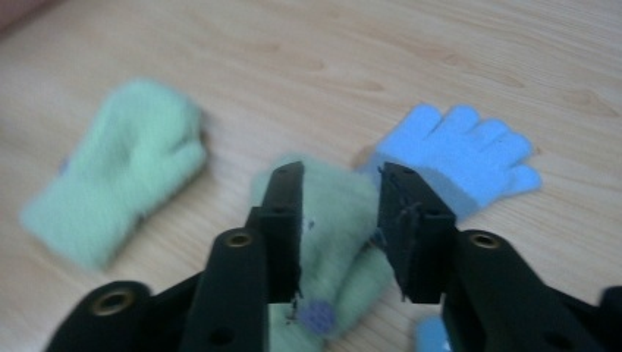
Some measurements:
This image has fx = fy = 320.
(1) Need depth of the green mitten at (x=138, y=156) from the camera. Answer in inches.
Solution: 7.3
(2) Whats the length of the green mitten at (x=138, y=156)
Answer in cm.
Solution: 10.8
